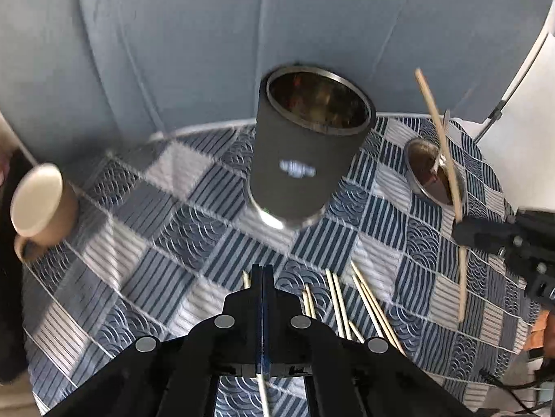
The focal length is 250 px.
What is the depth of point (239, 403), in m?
0.225
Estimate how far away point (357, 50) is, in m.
0.293
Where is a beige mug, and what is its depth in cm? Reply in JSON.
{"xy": [44, 204], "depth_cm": 24.4}
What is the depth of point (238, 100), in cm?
34.3
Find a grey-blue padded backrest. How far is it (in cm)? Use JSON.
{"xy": [220, 35], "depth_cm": 23.8}
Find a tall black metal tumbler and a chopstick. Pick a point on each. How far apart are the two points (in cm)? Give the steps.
Tall black metal tumbler: at (303, 161), depth ≈ 21.6 cm
Chopstick: at (265, 401), depth ≈ 22.2 cm
Offset in the image plane ≈ 26.2 cm
Depth offset = 22.2 - 21.6 = 0.6 cm
Distance = sqrt(offset in the image plane^2 + depth offset^2) = sqrt(26.2^2 + 0.6^2) = 26.2 cm
